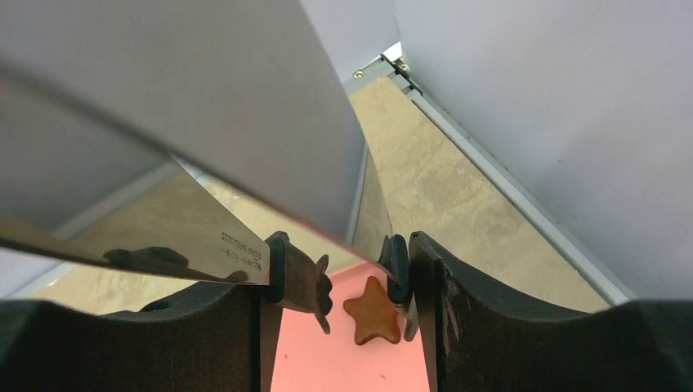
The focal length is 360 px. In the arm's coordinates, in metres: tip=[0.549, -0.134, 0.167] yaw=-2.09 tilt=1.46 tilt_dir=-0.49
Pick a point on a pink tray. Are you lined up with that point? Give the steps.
Pink tray: pixel (324, 363)
Where the gripper would land if lowered straight down: (399, 315)
Offset right in the picture ≈ -0.058 m
Offset up in the picture ≈ -0.030 m
Picture right, in the arm's axes = (cos(yaw), sin(yaw)) = (cos(-2.09), sin(-2.09)) = (-0.496, -0.868)
Picture up, in the arm's axes = (-sin(yaw), cos(yaw)) = (0.868, -0.496)
Move = offset right · picture right + offset up · picture up = -0.058 · (-0.496, -0.868) + (-0.030) · (0.868, -0.496) = (0.003, 0.065) m
Target = tip + move = (0.549, -0.134) + (0.003, 0.065) = (0.552, -0.069) m
Length of the move = √(0.003² + 0.065²) = 0.065 m
Lined up (within 0.02 m)? 0.065 ≥ 0.02, so no
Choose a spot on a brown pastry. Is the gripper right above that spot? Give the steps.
Brown pastry: pixel (371, 309)
Where the gripper would land if lowered straight down: (399, 315)
Offset right in the picture ≈ -0.020 m
Offset up in the picture ≈ 0.006 m
Picture right, in the arm's axes = (cos(yaw), sin(yaw)) = (cos(-2.09), sin(-2.09)) = (-0.496, -0.868)
Picture up, in the arm's axes = (-sin(yaw), cos(yaw)) = (0.868, -0.496)
Move = offset right · picture right + offset up · picture up = -0.020 · (-0.496, -0.868) + 0.006 · (0.868, -0.496) = (0.015, 0.014) m
Target = tip + move = (0.549, -0.134) + (0.015, 0.014) = (0.564, -0.120) m
Length of the move = √(0.015² + 0.014²) = 0.021 m
Lined up (within 0.02 m)? 0.021 ≥ 0.02, so no
